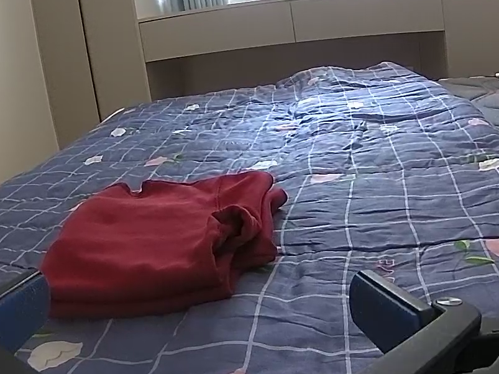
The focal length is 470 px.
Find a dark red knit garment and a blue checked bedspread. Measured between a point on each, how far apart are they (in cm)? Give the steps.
Dark red knit garment: pixel (161, 248), depth ~ 42.8 cm
Blue checked bedspread: pixel (396, 178), depth ~ 57.1 cm
Offset across the image ~ 29.9 cm
Depth offset = 57.1 - 42.8 = 14.3 cm
Straight-line distance = sqrt(offset across the image**2 + depth offset**2) = sqrt(29.9**2 + 14.3**2) = 33.1 cm
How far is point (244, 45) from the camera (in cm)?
199.3
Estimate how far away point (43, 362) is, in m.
0.334
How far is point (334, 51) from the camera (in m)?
2.014
